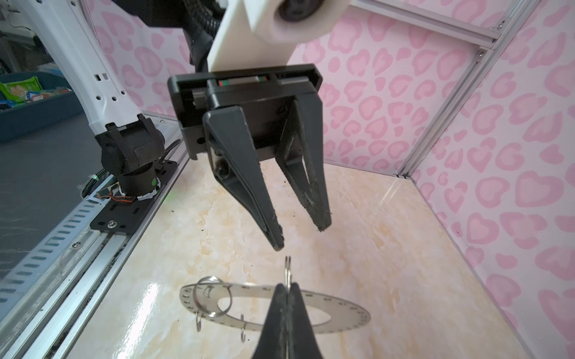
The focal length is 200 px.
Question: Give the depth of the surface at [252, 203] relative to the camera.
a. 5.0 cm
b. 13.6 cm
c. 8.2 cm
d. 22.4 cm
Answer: b. 13.6 cm

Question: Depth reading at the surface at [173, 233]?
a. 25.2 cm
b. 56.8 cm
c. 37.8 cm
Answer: c. 37.8 cm

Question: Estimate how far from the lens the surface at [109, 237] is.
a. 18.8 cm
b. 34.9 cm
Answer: b. 34.9 cm

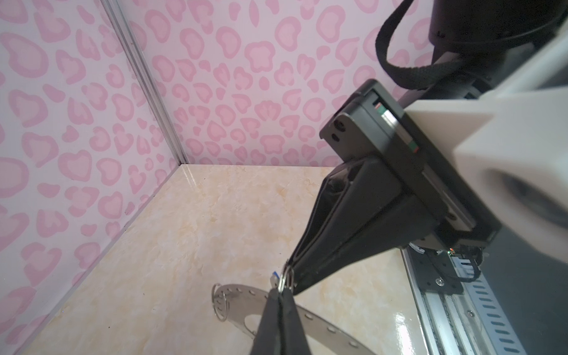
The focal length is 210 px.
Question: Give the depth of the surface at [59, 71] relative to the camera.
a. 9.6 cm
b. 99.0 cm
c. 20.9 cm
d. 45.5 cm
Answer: d. 45.5 cm

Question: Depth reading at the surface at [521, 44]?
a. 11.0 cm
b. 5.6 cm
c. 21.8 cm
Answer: a. 11.0 cm

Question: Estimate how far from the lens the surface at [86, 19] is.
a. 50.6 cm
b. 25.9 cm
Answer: a. 50.6 cm

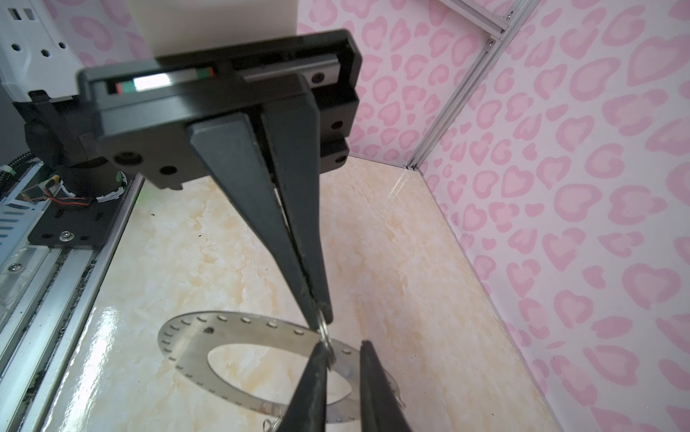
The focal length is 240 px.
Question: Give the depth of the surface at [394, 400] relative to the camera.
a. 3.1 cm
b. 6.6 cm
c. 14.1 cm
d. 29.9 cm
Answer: b. 6.6 cm

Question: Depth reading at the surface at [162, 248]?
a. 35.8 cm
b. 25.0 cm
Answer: a. 35.8 cm

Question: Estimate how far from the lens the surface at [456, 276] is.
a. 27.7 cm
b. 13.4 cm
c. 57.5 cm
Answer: c. 57.5 cm

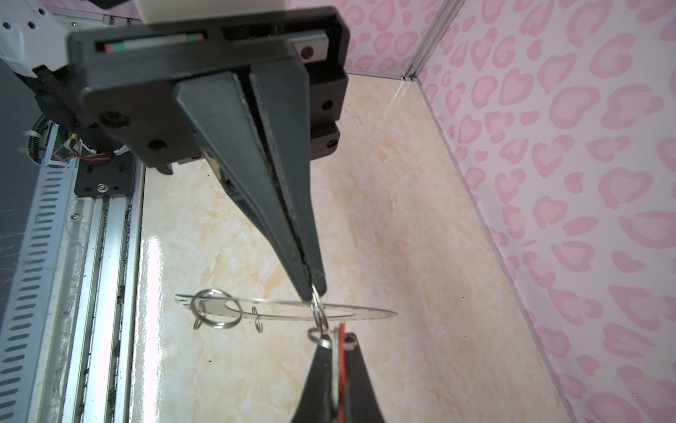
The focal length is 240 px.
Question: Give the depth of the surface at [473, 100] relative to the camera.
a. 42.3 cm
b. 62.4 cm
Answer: b. 62.4 cm

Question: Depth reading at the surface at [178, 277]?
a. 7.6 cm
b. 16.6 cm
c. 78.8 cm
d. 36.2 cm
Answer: d. 36.2 cm

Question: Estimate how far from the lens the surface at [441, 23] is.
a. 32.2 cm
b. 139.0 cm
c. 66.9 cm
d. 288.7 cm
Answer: c. 66.9 cm

